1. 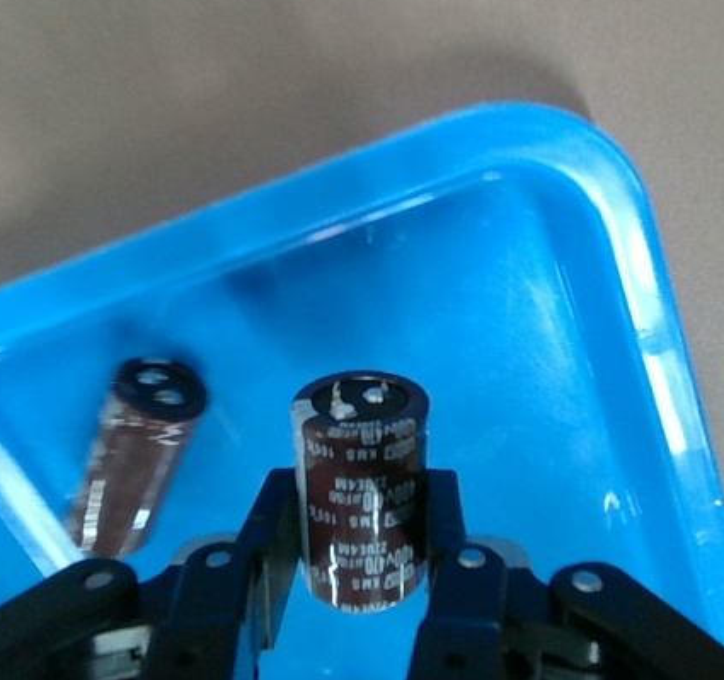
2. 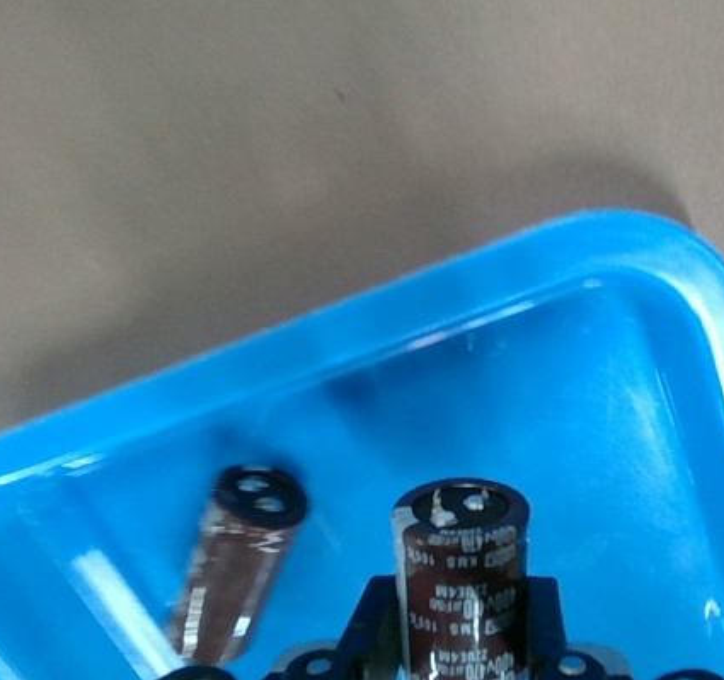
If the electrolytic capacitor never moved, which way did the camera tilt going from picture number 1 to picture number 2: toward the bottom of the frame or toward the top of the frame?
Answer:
Toward the top of the frame
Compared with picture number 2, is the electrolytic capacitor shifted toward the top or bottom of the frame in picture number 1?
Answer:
Top
